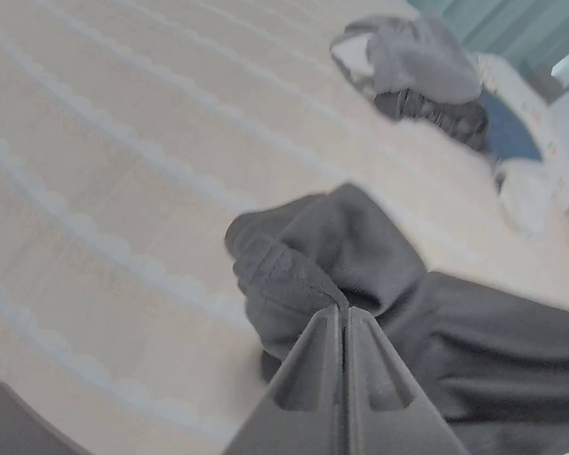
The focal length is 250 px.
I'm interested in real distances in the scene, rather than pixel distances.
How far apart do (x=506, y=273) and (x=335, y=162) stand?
1.062 ft

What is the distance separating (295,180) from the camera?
0.745ft

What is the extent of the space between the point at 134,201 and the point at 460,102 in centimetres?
44.2

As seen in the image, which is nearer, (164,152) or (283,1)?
(164,152)

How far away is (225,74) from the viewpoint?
239 millimetres

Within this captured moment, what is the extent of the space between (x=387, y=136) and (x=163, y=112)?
26.4 centimetres

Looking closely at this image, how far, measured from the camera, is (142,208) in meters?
0.178

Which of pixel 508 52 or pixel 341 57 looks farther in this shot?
pixel 508 52

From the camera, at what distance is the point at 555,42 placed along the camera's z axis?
597 millimetres

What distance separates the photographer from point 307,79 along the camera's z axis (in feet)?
0.911

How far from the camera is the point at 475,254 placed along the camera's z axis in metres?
0.278

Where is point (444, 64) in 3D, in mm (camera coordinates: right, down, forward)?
(210, -219, 245)

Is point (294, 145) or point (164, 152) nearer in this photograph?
point (164, 152)

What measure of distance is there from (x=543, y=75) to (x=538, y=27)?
0.981ft

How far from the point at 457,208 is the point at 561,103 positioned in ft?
3.711

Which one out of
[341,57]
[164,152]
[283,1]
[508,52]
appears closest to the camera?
[164,152]

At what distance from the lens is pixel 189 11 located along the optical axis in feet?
0.833

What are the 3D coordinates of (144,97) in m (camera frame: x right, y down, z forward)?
(-0.134, -0.112, 0.202)

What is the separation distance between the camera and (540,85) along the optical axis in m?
0.694

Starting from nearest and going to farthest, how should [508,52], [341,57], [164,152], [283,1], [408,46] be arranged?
[164,152], [408,46], [341,57], [283,1], [508,52]

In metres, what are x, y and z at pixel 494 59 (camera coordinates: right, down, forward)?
(0.862, -0.694, 0.653)

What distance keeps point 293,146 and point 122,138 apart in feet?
0.505

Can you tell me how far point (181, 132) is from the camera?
0.672 feet
